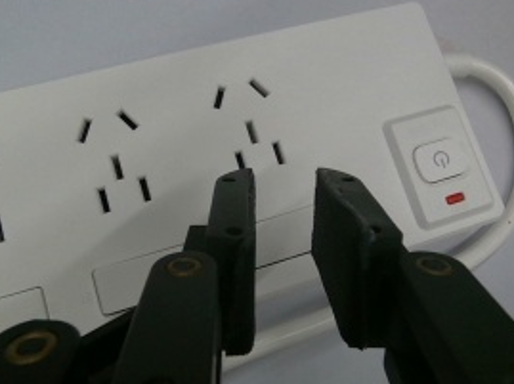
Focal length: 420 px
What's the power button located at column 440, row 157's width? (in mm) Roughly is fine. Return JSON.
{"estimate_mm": 12}
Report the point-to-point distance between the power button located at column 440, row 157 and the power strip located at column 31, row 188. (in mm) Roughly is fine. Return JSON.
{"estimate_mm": 130}
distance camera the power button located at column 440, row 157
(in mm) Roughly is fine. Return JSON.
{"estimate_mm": 138}
